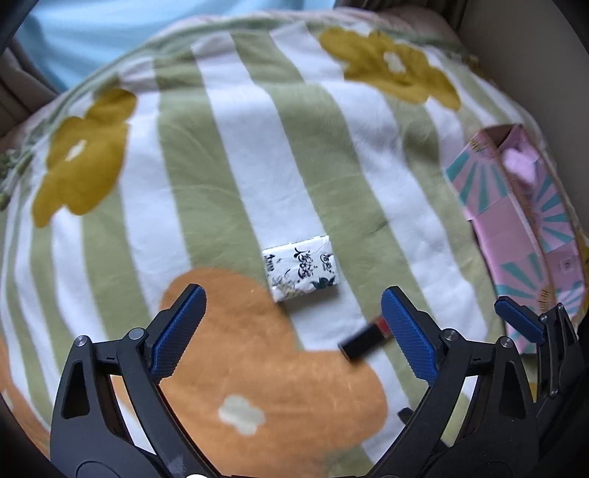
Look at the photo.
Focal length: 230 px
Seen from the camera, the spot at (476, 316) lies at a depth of 201 mm.
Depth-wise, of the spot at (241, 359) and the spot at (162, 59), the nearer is the spot at (241, 359).
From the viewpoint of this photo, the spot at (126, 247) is 191 mm away.
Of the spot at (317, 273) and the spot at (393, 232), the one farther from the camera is the spot at (393, 232).
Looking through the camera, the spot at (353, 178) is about 243 mm away.
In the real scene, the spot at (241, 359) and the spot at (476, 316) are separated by 281 mm, point to point.
